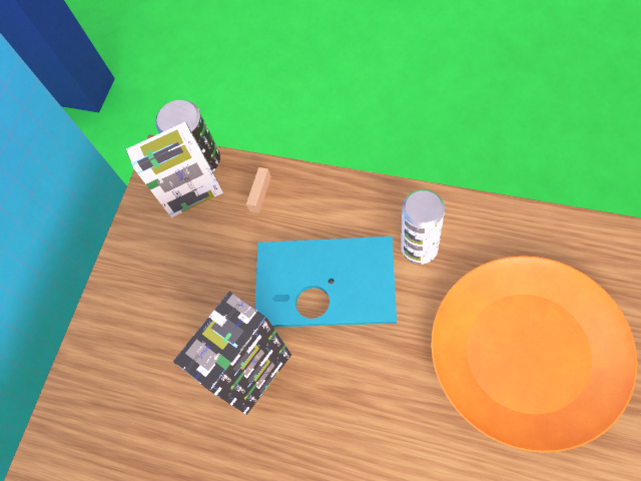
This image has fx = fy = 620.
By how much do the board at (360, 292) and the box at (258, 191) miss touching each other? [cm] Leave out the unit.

5.3

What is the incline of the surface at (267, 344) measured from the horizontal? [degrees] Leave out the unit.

90

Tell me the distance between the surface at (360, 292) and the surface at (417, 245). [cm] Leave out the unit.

10.8

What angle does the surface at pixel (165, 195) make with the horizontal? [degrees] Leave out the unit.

90

